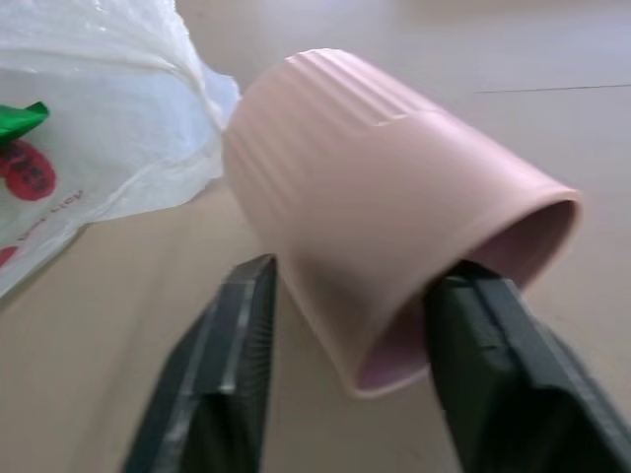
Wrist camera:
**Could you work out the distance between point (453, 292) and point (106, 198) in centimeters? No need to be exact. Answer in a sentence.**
A straight line from point (453, 292) to point (106, 198) would be 18 cm long.

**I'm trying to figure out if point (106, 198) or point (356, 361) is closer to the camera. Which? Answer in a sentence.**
When point (106, 198) and point (356, 361) are compared by distance to the camera, the closer is point (356, 361).

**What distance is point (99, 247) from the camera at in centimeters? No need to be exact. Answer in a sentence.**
Point (99, 247) sits 18 cm from the camera.

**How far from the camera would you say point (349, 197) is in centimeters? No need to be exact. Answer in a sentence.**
The picture puts point (349, 197) at a depth of 9 cm.

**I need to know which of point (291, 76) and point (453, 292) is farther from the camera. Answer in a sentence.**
As for point (291, 76) and point (453, 292), the farther away is point (291, 76).

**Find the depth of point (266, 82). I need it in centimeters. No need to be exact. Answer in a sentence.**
In camera coordinates, point (266, 82) has a depth of 13 cm.

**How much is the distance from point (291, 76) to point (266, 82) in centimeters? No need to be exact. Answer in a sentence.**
The actual distance between point (291, 76) and point (266, 82) is close to 1 cm.

